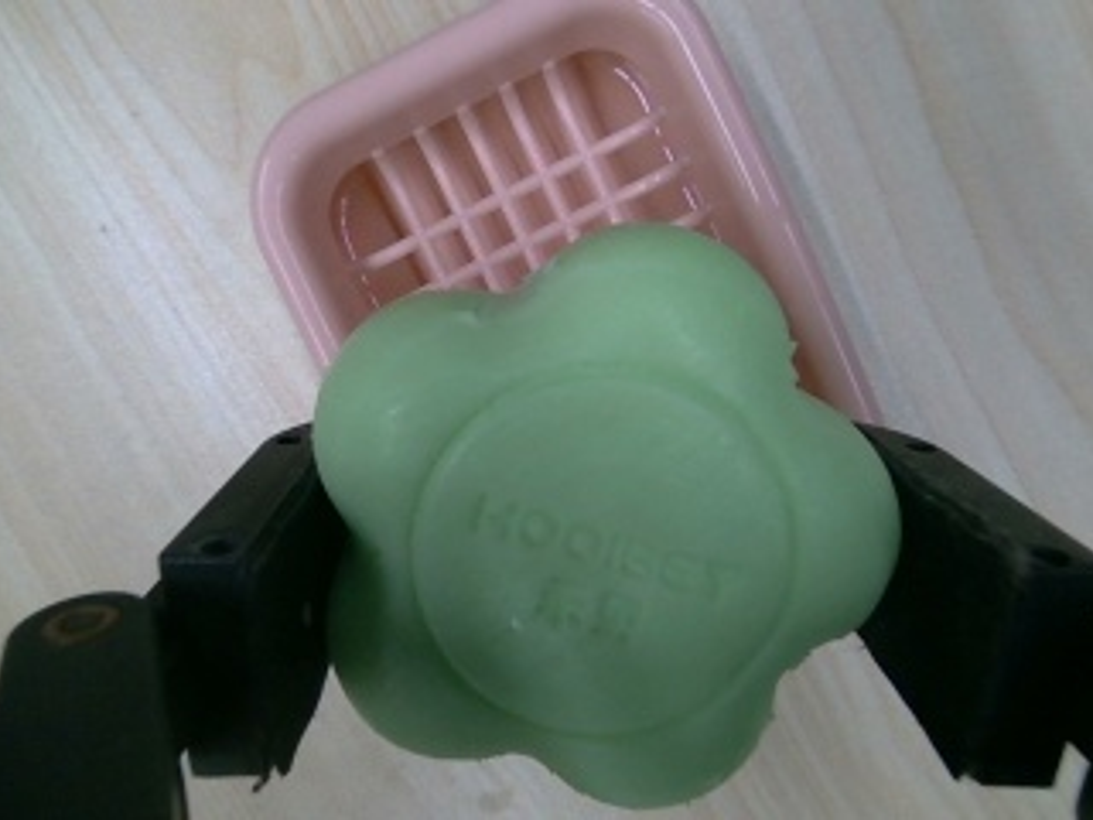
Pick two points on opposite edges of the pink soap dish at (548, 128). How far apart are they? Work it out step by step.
Real span ≈ 9.2 cm
Opposite edges: (260, 158), (794, 212)
Apparent span = sqrt((794 - 260)^2 + (212 - 158)^2) = 537 px
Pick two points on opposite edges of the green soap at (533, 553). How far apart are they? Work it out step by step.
Real span ≈ 5.9 cm
Opposite edges: (331, 622), (865, 441)
Apparent span = sqrt((865 - 331)^2 + (622 - 441)^2) = 564 px
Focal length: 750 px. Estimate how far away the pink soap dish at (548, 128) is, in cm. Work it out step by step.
Distance = focal length * real span / apparent span = 750 * 9.2 / 537 = 12.8 cm
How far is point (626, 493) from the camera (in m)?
0.068
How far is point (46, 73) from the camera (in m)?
0.162
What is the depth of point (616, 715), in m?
0.071
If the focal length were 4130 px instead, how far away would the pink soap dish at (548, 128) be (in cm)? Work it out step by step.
Distance = focal length * real span / apparent span = 4130 * 9.2 / 537 = 70.8 cm
